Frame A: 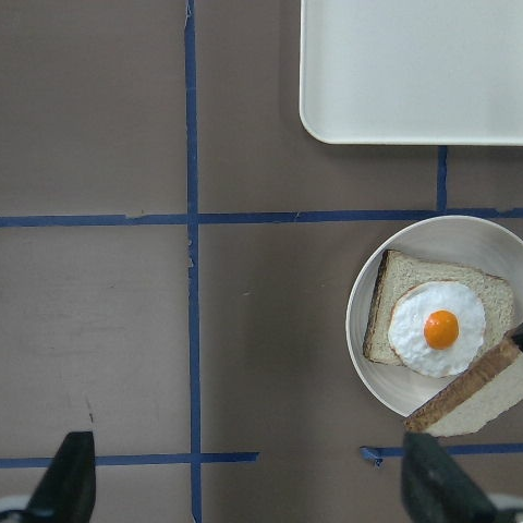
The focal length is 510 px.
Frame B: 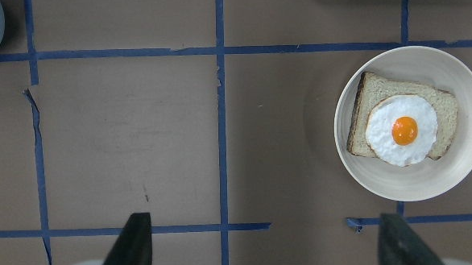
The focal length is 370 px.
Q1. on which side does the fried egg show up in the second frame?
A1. right

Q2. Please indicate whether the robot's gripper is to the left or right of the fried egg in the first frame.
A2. left

